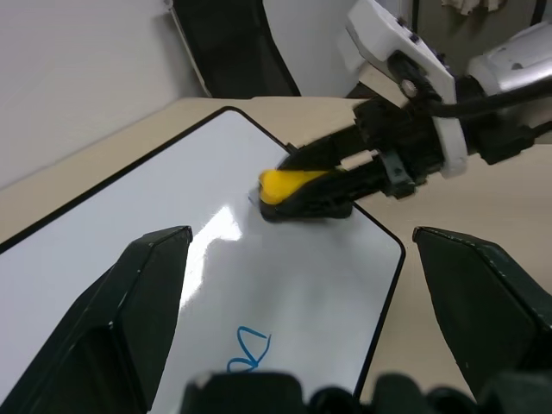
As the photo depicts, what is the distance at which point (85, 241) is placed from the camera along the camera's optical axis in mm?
178

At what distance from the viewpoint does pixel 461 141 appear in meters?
0.18

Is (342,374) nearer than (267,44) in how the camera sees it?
Yes

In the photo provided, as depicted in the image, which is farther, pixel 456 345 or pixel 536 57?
pixel 536 57

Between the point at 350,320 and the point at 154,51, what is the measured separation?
0.79 meters

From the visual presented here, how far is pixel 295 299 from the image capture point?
0.22 metres

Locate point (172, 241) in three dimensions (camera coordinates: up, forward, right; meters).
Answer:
(-0.009, 0.088, -0.026)

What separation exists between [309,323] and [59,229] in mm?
151

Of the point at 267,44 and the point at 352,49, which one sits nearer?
the point at 352,49

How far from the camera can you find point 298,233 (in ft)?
0.81

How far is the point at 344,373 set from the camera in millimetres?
202

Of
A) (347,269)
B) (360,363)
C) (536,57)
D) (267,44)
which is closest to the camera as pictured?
(536,57)

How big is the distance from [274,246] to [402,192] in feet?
0.29

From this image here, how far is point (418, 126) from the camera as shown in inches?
7.25

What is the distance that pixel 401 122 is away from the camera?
0.612ft

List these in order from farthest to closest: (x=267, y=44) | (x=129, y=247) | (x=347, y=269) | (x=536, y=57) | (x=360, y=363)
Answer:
(x=267, y=44) → (x=347, y=269) → (x=360, y=363) → (x=536, y=57) → (x=129, y=247)

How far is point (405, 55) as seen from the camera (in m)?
0.16

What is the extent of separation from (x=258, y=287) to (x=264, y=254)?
0.078ft

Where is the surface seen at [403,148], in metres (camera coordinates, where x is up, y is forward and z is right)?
(0.034, 0.191, 0.072)

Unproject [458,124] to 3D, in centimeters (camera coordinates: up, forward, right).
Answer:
(4.4, 17.7, 9.6)

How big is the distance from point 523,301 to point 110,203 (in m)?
0.20

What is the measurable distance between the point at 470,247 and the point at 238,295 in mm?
147

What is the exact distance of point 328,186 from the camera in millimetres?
211
